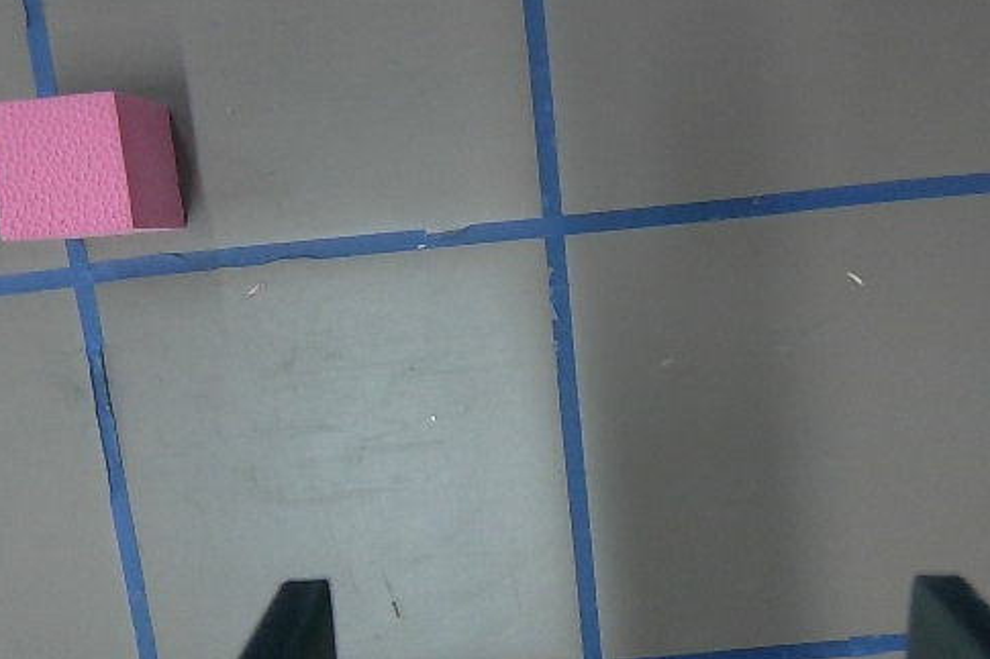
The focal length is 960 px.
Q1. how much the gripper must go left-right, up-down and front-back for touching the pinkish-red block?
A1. left by 21.9 centimetres; up by 7.1 centimetres; forward by 26.6 centimetres

